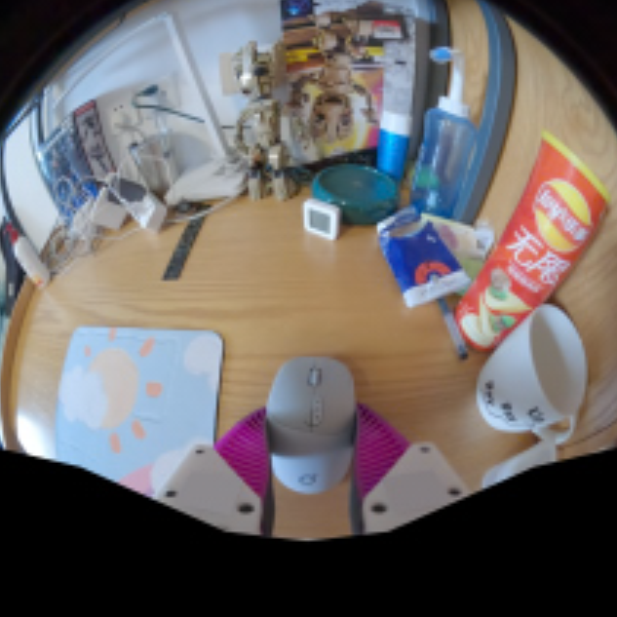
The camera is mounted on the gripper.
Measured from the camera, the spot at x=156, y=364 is 22.0 centimeters away.
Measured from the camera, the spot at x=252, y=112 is 26.8 centimeters away.
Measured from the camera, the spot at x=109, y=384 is 20.5 centimeters away.
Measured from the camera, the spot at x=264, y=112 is 26.4 centimeters away.
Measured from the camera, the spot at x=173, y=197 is 34.9 centimeters away.
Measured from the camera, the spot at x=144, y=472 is 15.8 centimeters away.
